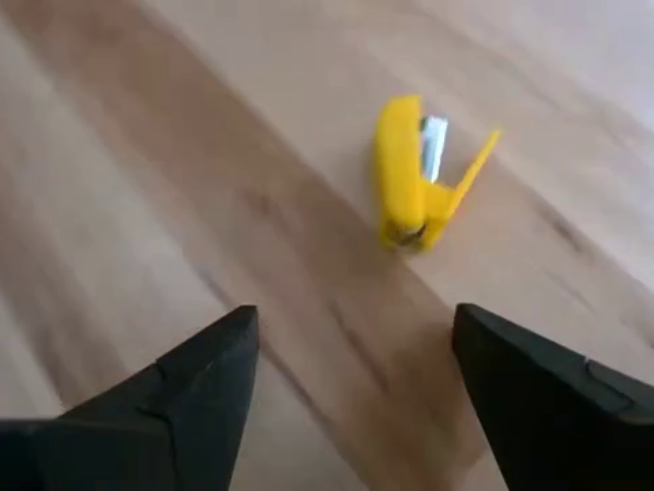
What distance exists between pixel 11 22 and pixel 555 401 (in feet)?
0.629

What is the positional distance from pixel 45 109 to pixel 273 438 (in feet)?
0.390

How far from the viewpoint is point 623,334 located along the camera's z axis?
112 mm

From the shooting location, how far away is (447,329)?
111 millimetres

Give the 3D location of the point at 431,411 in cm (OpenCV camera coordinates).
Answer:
(2.5, 3.9, 10.4)

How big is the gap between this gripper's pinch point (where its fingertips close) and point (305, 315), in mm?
15

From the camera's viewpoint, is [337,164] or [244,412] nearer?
[244,412]

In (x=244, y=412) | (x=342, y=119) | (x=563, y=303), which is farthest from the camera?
(x=342, y=119)

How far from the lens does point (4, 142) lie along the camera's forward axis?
129mm

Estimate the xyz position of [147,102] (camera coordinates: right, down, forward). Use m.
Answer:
(-0.056, -0.044, 0.136)

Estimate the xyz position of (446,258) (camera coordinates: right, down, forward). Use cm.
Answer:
(3.2, 0.3, 11.9)

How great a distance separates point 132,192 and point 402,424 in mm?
95

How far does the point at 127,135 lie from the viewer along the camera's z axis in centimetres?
13.1

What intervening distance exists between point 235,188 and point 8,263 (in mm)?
63

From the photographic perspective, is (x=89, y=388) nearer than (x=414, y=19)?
Yes

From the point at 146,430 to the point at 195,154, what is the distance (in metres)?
0.093

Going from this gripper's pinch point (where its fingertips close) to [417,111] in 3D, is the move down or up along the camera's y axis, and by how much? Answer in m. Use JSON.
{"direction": "up", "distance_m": 0.051}

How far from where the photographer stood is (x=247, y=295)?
0.114m

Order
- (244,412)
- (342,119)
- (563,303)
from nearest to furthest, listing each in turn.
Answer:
(244,412)
(563,303)
(342,119)

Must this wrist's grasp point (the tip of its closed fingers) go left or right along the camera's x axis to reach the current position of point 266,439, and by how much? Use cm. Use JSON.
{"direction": "left", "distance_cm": 2.3}

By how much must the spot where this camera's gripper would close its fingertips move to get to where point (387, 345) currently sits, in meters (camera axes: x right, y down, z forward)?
(0.006, 0.006, 0.000)

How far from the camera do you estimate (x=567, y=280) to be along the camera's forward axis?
117 millimetres

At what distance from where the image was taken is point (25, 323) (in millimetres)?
109

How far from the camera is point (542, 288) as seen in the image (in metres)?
0.116

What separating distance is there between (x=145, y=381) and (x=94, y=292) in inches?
2.23

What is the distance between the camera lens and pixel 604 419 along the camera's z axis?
59 mm
